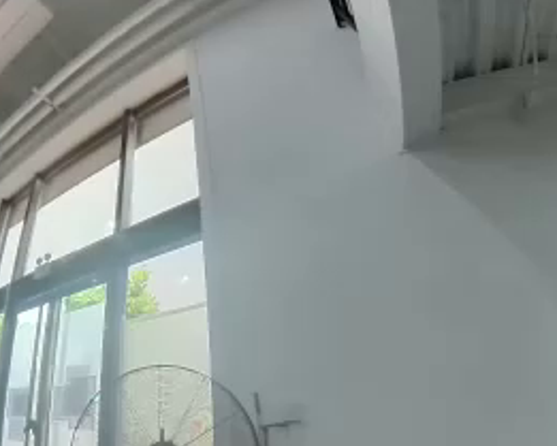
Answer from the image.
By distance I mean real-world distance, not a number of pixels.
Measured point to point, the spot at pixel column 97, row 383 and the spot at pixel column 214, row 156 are 2.05 m apart.
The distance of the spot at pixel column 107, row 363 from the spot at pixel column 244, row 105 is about 2.34 m.
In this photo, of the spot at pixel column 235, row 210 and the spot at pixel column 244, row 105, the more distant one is the spot at pixel column 244, row 105.
